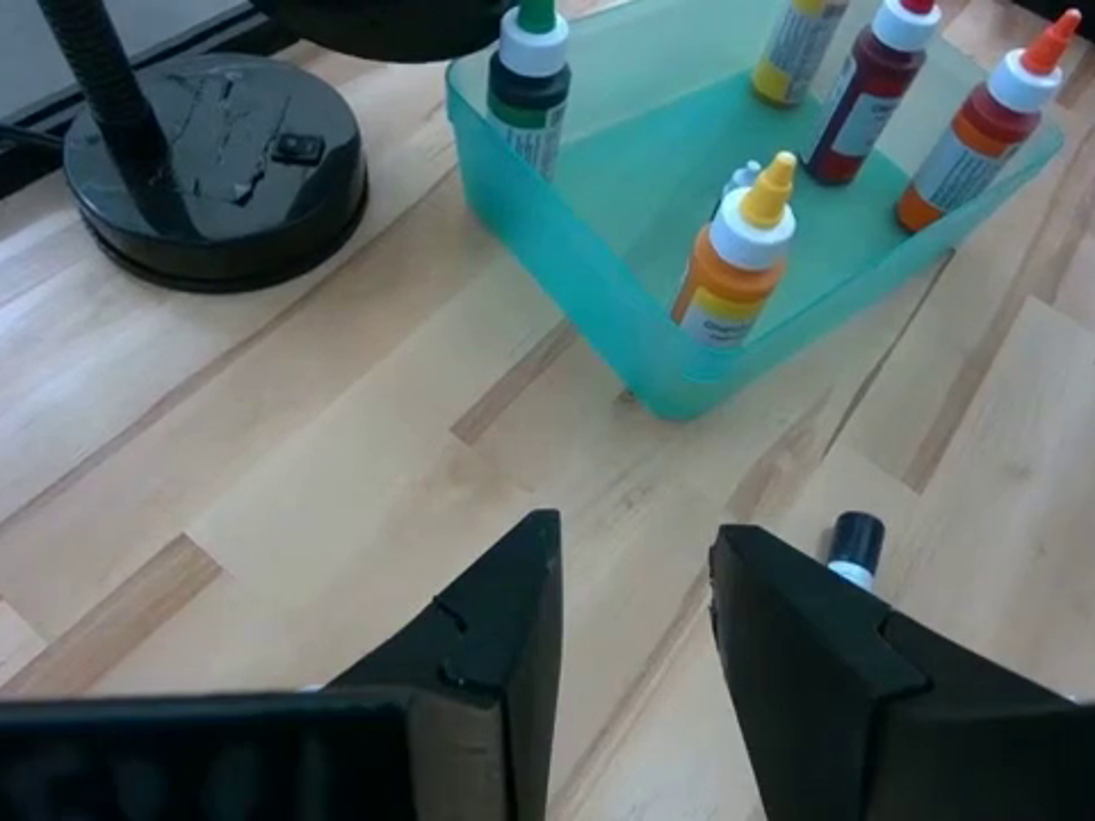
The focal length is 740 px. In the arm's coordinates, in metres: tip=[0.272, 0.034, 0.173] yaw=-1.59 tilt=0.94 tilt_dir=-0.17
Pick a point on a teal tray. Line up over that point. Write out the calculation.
Teal tray: pixel (667, 124)
Spot straight below the gripper: (508, 745)
Offset right in the image ≈ 0.071 m
Offset up in the image ≈ 0.323 m
Image right, in the arm's axes = (cos(yaw), sin(yaw)) = (cos(-1.59), sin(-1.59)) = (-0.019, -1.000)
Image up, in the arm's axes = (-sin(yaw), cos(yaw)) = (1.000, -0.019)
Move = offset right × image right + offset up × image up = 0.071 × (-0.019, -1.000) + 0.323 × (1.000, -0.019) = (0.322, -0.077) m
Goal = tip + move = (0.272, 0.034) + (0.322, -0.077) = (0.594, -0.043) m
Length of the move = √(0.322² + (-0.077)²) = 0.331 m
Lined up already (within 0.02 m)? 0.331 ≥ 0.02, so no
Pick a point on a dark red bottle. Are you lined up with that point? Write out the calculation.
Dark red bottle: pixel (883, 60)
Spot straight below the gripper: (508, 745)
Offset right in the image ≈ 0.151 m
Offset up in the image ≈ 0.288 m
Image right, in the arm's axes = (cos(yaw), sin(yaw)) = (cos(-1.59), sin(-1.59)) = (-0.019, -1.000)
Image up, in the arm's axes = (-sin(yaw), cos(yaw)) = (1.000, -0.019)
Move = offset right × image right + offset up × image up = 0.151 × (-0.019, -1.000) + 0.288 × (1.000, -0.019) = (0.285, -0.156) m
Goal = tip + move = (0.272, 0.034) + (0.285, -0.156) = (0.557, -0.122) m
Length of the move = √(0.285² + (-0.156)²) = 0.325 m
Lined up (within 0.02 m)? 0.325 ≥ 0.02, so no
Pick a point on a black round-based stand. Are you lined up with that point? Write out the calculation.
Black round-based stand: pixel (224, 206)
Spot straight below the gripper: (508, 745)
Offset right in the image ≈ -0.135 m
Offset up in the image ≈ 0.201 m
Image right, in the arm's axes = (cos(yaw), sin(yaw)) = (cos(-1.59), sin(-1.59)) = (-0.019, -1.000)
Image up, in the arm's axes = (-sin(yaw), cos(yaw)) = (1.000, -0.019)
Move = offset right × image right + offset up × image up = -0.135 × (-0.019, -1.000) + 0.201 × (1.000, -0.019) = (0.204, 0.131) m
Goal = tip + move = (0.272, 0.034) + (0.204, 0.131) = (0.476, 0.165) m
Length of the move = √(0.204² + 0.131²) = 0.242 m
Lined up (within 0.02 m)? 0.242 ≥ 0.02, so no
